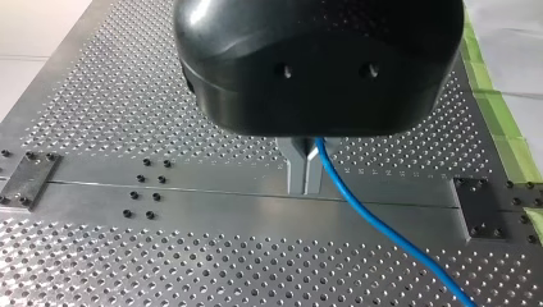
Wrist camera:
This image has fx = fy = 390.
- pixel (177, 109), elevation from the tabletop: 0.000 m
